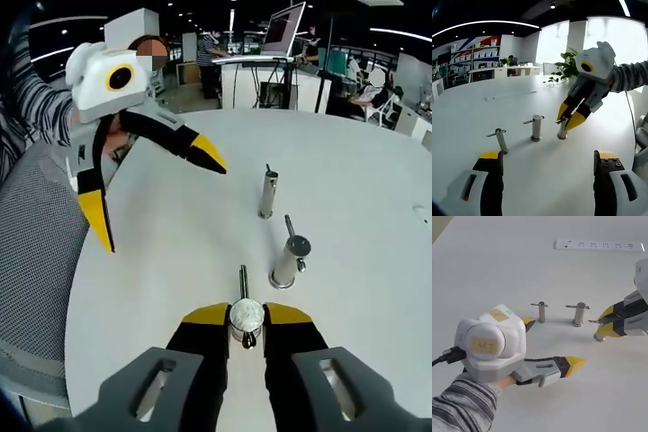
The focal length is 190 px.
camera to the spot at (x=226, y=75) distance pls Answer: The z-distance from the camera to the spot at (x=226, y=75) is 1611 millimetres.
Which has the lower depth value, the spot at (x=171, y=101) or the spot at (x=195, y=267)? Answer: Between the spot at (x=171, y=101) and the spot at (x=195, y=267), the one that comes first in depth is the spot at (x=195, y=267).
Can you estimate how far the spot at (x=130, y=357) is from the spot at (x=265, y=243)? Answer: The distance from the spot at (x=265, y=243) to the spot at (x=130, y=357) is 194 millimetres.
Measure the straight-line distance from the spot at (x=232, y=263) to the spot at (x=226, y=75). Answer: As the crow flies, the spot at (x=232, y=263) to the spot at (x=226, y=75) is 2078 millimetres.
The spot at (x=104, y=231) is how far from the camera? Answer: The spot at (x=104, y=231) has a depth from the camera of 134 millimetres.
